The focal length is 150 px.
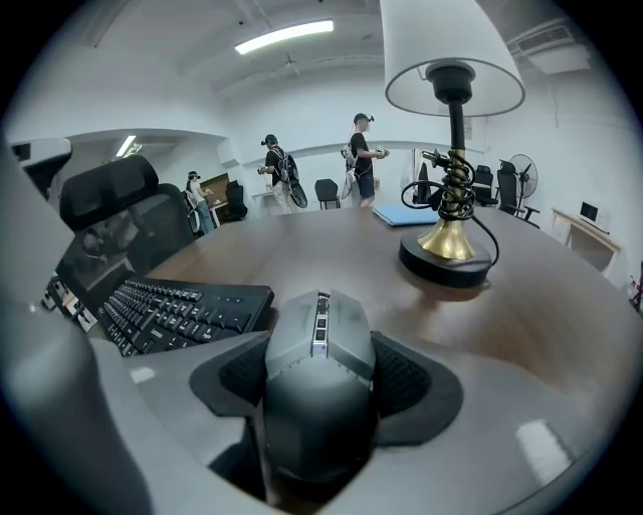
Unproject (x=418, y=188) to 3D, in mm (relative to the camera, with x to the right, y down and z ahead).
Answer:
(1560, -1113, 2068)

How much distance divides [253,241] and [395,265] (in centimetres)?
31.7

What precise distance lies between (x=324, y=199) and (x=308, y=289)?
3.015 meters

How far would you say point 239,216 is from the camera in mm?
3274

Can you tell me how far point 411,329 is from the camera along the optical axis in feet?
0.374

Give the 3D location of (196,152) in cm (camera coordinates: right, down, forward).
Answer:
(-322.1, -272.5, 276.9)

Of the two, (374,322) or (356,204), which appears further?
(356,204)

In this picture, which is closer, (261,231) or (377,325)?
(377,325)

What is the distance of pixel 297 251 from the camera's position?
27.1cm

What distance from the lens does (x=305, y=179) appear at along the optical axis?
3.232 m

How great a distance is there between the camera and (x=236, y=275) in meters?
0.231

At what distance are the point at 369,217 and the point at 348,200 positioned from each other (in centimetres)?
327.2

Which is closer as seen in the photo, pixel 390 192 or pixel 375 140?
pixel 375 140

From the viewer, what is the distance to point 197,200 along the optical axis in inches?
92.78

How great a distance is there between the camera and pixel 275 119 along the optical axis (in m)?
2.467

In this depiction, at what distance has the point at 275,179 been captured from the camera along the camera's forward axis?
223.9 centimetres

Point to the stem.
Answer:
[455,191]

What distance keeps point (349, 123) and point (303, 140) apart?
3.269 feet

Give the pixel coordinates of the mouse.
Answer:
(317,378)

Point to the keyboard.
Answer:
[177, 308]
